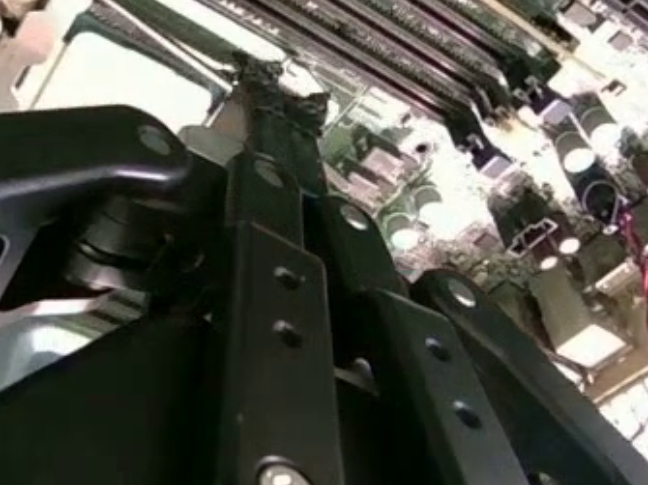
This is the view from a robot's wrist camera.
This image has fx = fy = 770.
From the viewpoint of this photo, point x=291, y=49 is 19 cm away.
Looking at point x=118, y=161 and point x=198, y=140, the one further back is point x=198, y=140.
Measured point to point, point x=302, y=337 and point x=291, y=49 are 12 cm apart.
The real-world distance between point x=320, y=329 and point x=374, y=265 is approximately 3 cm.
Seen from the camera, of point x=320, y=329 and point x=374, y=265 the further one is point x=374, y=265.
Looking through the camera, point x=302, y=337 is about 8 cm away.
The straight-line distance between point x=33, y=377 and point x=118, y=161 is 4 cm.
In this image, the depth of point x=33, y=377 is roughly 7 cm.
